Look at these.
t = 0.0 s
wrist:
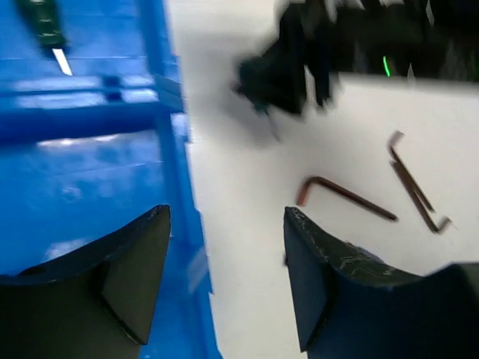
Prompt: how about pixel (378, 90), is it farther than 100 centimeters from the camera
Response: no

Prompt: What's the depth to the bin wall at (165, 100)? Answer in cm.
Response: 25.6 centimeters

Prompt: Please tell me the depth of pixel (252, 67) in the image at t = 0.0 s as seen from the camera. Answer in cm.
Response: 29.3 centimeters

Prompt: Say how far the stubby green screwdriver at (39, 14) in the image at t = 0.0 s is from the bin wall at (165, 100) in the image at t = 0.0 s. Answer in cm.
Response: 14.2 centimeters

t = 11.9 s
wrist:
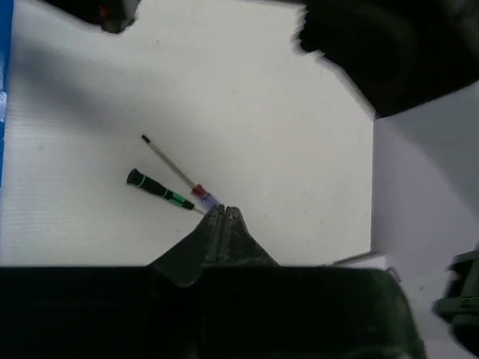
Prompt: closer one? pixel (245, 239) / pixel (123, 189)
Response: pixel (245, 239)

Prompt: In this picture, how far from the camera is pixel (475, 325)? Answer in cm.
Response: 24.0 centimeters

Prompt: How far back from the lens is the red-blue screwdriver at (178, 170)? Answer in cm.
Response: 42.7 centimeters

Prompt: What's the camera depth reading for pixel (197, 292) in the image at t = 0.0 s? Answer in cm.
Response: 31.4 centimeters

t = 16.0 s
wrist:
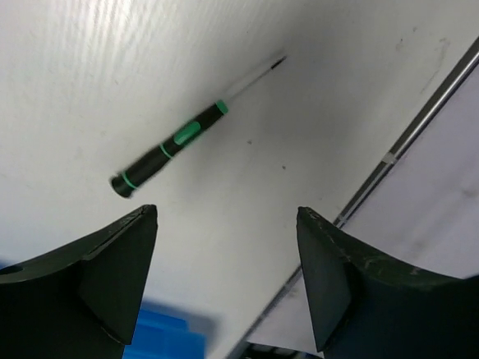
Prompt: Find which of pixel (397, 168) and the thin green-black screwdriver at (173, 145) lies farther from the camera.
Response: pixel (397, 168)

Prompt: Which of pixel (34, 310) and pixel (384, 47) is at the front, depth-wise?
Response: pixel (34, 310)

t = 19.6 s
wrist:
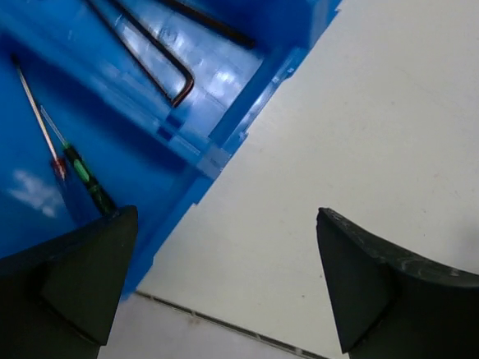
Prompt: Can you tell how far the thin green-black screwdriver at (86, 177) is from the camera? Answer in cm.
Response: 31.3 centimeters

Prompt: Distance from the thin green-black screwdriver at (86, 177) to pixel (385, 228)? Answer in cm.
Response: 37.9 centimeters

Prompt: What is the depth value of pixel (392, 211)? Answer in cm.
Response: 44.2 centimeters

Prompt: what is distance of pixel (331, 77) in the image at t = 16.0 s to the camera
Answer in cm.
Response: 20.8 centimeters

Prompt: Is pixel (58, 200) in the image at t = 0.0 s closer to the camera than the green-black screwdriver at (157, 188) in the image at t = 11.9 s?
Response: yes

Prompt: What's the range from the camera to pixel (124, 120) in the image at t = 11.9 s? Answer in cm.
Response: 38.1 centimeters

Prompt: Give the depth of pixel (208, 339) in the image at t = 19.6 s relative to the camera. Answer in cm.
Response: 39.2 centimeters

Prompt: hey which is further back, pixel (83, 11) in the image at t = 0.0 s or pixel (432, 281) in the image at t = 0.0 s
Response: pixel (83, 11) in the image at t = 0.0 s

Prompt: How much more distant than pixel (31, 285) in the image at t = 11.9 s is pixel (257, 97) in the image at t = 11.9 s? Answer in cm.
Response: 47.6 centimeters

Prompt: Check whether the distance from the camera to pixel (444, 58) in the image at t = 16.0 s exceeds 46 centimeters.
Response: no

